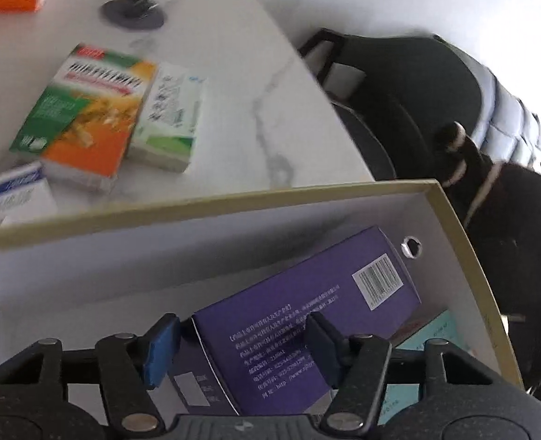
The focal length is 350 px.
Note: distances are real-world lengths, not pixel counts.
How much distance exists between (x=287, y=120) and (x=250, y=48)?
0.139 meters

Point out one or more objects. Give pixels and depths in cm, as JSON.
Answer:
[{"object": "purple box", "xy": [310, 289], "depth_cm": 15.2}, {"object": "olive-rimmed storage box", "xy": [222, 205], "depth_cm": 14.3}]

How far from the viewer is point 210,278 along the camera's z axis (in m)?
0.242

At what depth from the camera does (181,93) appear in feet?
0.970

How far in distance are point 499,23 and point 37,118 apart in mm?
1649

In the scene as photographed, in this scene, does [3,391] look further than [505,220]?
No

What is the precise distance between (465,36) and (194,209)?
1.490 m

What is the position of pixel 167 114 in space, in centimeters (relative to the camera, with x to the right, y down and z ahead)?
(-8.5, -8.9, 27.5)

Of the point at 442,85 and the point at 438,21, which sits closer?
the point at 442,85

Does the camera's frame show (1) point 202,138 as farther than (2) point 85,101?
Yes

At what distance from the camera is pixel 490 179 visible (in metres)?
0.693

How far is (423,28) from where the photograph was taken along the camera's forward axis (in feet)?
3.373

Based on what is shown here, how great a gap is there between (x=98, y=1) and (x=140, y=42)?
11.4 cm

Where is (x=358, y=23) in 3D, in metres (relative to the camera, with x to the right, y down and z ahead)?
(0.282, -0.612, 0.936)

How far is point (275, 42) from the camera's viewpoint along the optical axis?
478mm

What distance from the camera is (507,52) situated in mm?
1286

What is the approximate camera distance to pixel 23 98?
23.7 cm

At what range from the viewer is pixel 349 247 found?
0.177 metres
